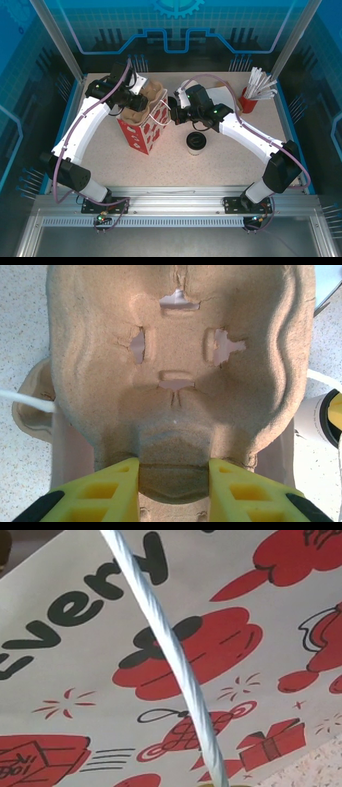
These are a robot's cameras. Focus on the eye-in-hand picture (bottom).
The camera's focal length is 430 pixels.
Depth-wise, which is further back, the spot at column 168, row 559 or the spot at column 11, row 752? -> The spot at column 11, row 752 lies farther out.
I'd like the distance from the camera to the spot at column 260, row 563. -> Depth: 12.6 cm.
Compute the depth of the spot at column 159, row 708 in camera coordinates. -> Maybe 18.2 cm.
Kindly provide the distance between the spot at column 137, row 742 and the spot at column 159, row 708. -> Approximately 2.6 cm.
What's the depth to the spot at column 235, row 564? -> About 12.4 cm from the camera.
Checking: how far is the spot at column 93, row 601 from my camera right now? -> 11.9 cm or so.
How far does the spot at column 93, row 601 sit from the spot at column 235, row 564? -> ~4.2 cm
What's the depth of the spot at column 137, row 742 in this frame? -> It's roughly 19.9 cm from the lens.
